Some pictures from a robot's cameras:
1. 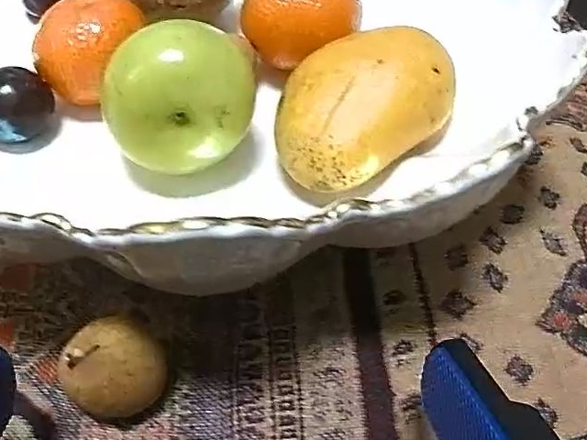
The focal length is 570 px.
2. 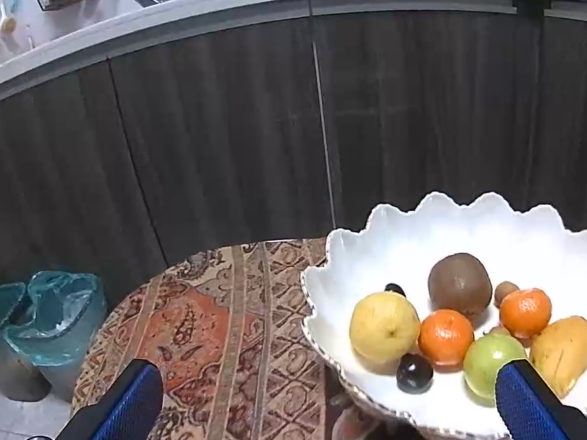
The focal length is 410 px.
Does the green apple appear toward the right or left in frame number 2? Right.
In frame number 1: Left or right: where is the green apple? Left.
